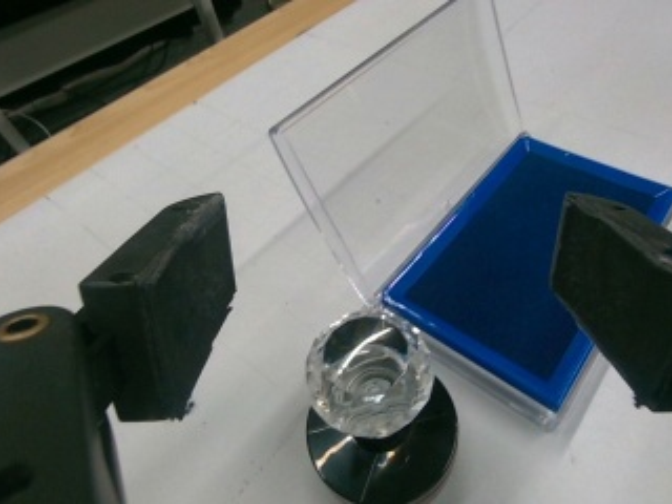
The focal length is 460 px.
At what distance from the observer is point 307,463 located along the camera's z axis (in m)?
0.173

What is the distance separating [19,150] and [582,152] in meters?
1.673

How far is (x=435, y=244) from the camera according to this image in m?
0.209

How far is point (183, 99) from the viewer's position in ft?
1.277

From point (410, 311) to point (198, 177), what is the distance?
0.569 feet

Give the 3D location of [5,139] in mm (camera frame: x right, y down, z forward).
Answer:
(-1009, -345, 1457)

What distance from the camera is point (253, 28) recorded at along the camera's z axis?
46.1 cm

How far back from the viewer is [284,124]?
6.24 inches

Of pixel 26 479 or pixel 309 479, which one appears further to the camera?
pixel 309 479

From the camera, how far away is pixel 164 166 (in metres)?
0.306

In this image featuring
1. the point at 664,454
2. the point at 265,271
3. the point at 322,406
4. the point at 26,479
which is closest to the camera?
the point at 26,479

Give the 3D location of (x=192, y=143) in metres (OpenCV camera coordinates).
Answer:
(-0.098, -0.074, 0.319)

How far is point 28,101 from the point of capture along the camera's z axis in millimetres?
1483

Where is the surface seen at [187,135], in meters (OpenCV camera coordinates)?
(-0.103, -0.082, 0.325)

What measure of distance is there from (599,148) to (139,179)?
0.285m

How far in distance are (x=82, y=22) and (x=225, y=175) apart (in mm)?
1561

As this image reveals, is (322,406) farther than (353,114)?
No

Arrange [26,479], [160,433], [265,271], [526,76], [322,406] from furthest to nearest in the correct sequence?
1. [526,76]
2. [265,271]
3. [160,433]
4. [322,406]
5. [26,479]

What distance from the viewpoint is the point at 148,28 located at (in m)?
1.636

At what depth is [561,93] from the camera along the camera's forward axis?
0.963 ft

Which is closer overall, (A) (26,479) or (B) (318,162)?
(A) (26,479)

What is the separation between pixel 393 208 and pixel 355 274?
0.043 m

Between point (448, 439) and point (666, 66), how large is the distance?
307 mm
